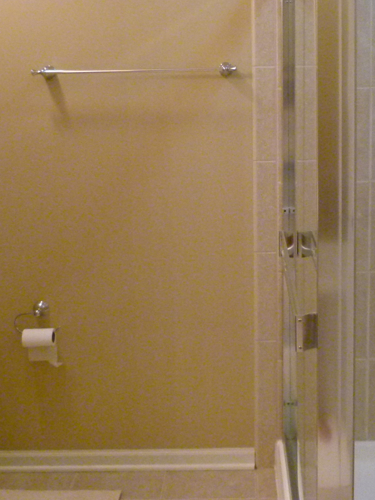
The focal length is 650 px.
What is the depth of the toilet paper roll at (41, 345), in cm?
227.1
